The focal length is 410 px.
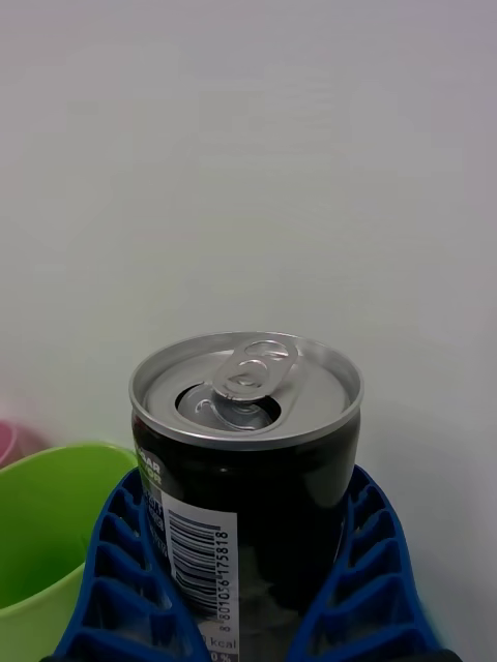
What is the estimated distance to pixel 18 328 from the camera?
0.369 metres

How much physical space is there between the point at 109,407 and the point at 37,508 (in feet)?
0.444

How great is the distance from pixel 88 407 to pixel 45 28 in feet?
0.909

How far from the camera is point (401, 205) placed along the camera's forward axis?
7.46 inches

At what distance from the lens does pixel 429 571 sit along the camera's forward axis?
9.66 inches

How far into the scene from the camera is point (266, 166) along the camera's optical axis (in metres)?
0.208

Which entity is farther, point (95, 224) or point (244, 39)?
point (95, 224)

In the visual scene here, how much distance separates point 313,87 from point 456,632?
323 mm

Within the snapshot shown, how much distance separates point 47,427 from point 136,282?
22.8 cm

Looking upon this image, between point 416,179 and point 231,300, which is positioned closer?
point 416,179

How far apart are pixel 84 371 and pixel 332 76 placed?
280mm

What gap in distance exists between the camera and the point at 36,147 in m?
0.275

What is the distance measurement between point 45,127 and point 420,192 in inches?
9.38

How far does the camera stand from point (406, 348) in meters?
0.206

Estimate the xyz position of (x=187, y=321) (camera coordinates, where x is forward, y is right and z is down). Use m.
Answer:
(0.267, -0.037, -0.009)

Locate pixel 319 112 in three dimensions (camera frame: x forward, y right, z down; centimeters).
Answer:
(19.1, 3.6, -10.5)

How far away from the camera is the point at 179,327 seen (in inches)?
10.72

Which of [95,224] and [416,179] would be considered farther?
[95,224]

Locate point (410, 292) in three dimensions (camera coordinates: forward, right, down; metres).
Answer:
(0.199, 0.081, -0.021)

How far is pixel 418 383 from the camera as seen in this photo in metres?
0.209

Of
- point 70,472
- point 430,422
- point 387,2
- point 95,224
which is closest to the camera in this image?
point 387,2

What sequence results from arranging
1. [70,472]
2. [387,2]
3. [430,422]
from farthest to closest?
[70,472]
[430,422]
[387,2]

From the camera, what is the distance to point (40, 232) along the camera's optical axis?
0.995 feet
